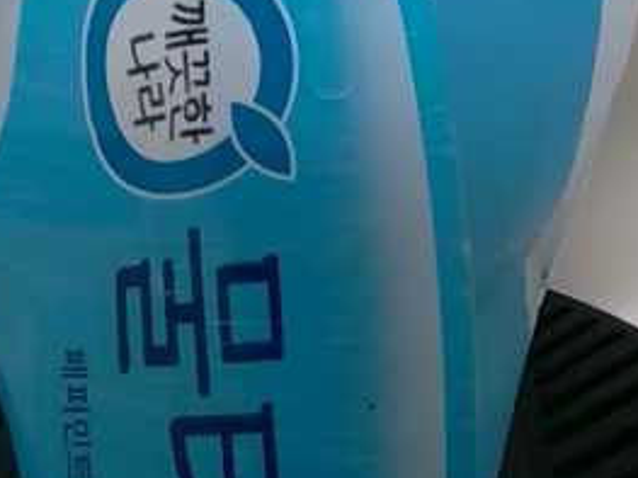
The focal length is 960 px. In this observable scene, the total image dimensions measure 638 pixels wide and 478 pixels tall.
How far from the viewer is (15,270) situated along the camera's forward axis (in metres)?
0.073

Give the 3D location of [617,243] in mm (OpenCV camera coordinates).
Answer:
(42, 1, 134)

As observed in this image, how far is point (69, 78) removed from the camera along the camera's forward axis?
70 millimetres

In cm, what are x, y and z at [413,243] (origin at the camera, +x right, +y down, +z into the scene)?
(0.7, 0.0, 7.2)

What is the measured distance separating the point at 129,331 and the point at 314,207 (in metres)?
0.017

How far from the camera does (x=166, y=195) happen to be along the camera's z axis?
70 mm

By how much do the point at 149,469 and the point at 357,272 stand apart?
0.88 inches

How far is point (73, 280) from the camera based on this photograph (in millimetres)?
73

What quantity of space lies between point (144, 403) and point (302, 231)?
18mm

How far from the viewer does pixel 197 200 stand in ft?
0.231

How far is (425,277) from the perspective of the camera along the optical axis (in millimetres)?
73

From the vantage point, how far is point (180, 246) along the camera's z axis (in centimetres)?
7.1

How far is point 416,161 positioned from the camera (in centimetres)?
7.1

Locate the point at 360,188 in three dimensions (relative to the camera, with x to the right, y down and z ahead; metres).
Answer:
(0.003, -0.004, 0.070)

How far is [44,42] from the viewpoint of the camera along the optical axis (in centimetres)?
6.9
